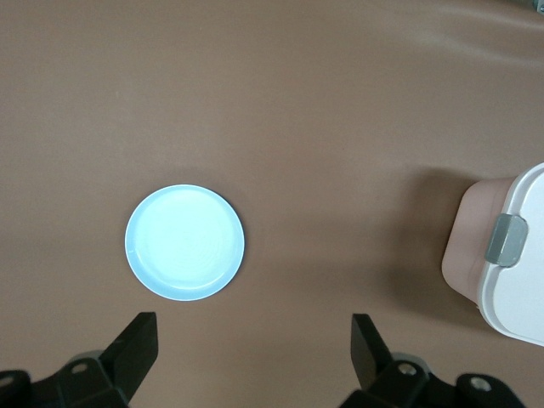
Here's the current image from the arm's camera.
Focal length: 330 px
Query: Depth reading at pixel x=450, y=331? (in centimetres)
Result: 58.0
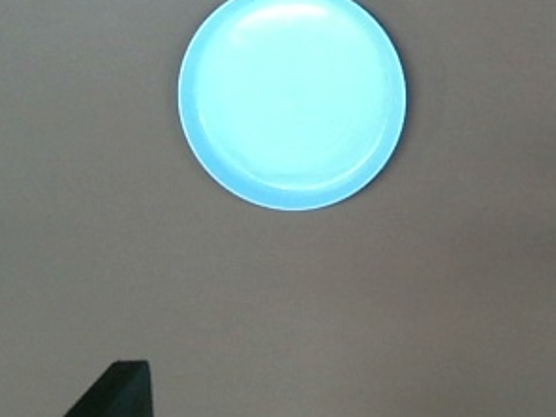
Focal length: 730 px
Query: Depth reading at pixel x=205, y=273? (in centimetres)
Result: 66.2
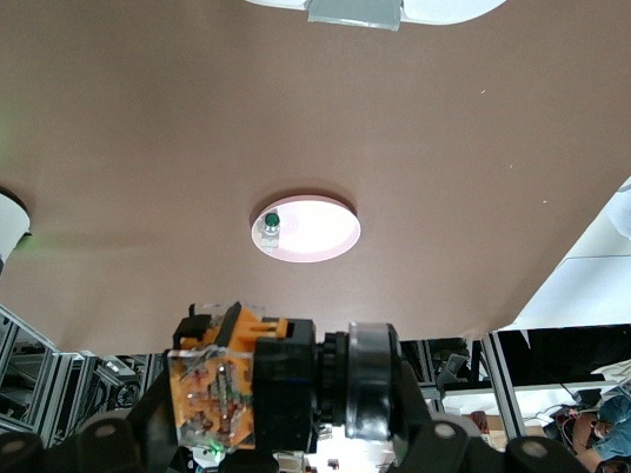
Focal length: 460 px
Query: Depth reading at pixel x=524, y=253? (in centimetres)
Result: 87.7
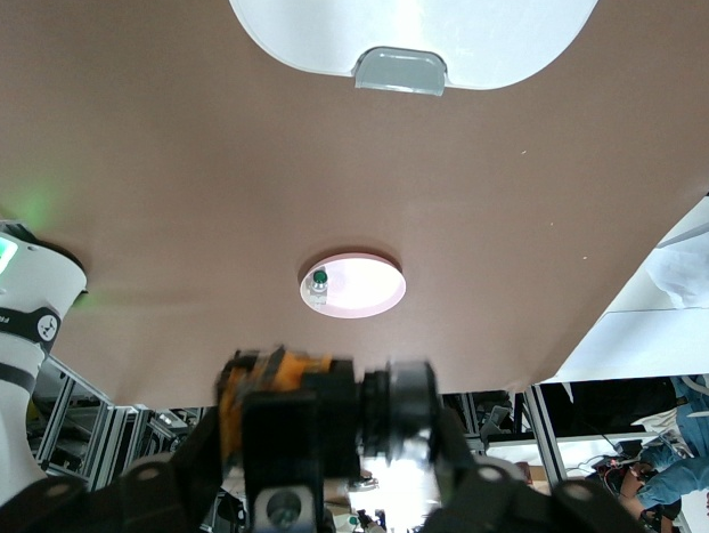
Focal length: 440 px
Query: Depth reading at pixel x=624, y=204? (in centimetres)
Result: 64.1
